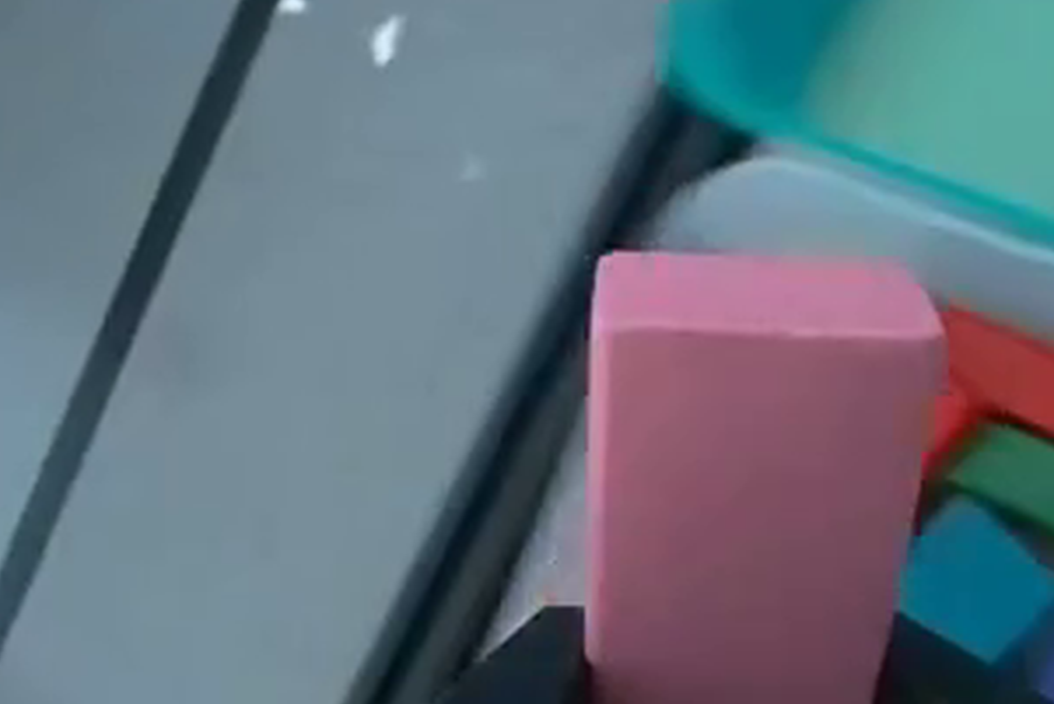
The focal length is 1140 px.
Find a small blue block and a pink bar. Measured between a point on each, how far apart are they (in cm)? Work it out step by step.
Small blue block: at (982, 590), depth ≈ 19.3 cm
Pink bar: at (765, 359), depth ≈ 7.7 cm
Gap across the image ≈ 5.8 cm
Depth gap = 19.3 − 7.7 = 11.6 cm
Total distance = √(gap across the image² + depth gap²) = √(5.8² + 11.6²) = 13.0 cm
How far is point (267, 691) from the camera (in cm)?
137.9
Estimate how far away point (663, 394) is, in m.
0.078
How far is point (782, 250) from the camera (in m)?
0.191
